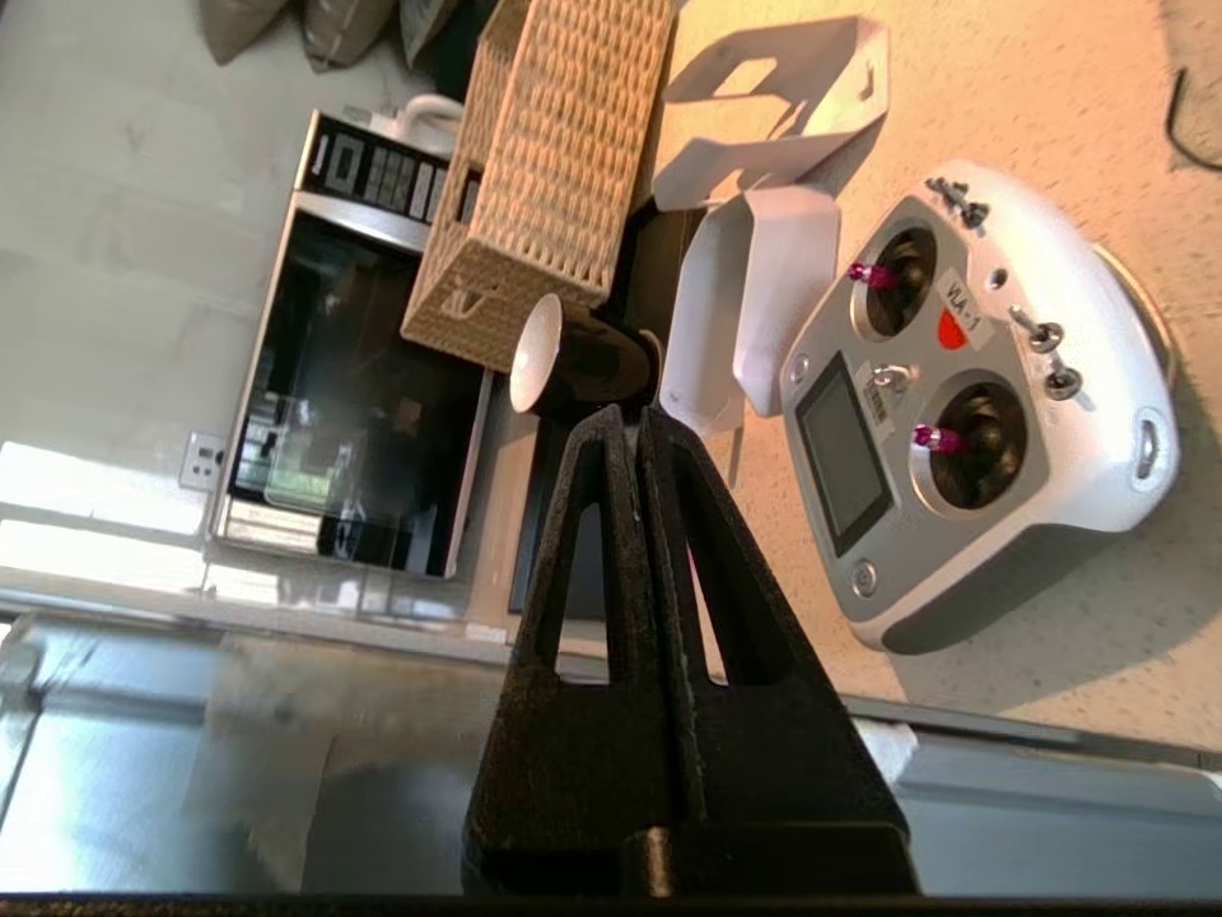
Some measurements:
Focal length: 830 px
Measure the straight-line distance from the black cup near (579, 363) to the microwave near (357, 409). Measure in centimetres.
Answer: 45.3 cm
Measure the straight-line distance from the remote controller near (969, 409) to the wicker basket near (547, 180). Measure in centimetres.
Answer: 50.7 cm
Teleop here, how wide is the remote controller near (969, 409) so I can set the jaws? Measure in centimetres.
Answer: 14.8 cm
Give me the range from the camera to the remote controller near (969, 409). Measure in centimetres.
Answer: 29.5 cm
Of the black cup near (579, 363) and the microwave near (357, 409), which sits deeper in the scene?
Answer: The microwave
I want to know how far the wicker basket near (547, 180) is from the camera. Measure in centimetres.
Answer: 72.0 cm
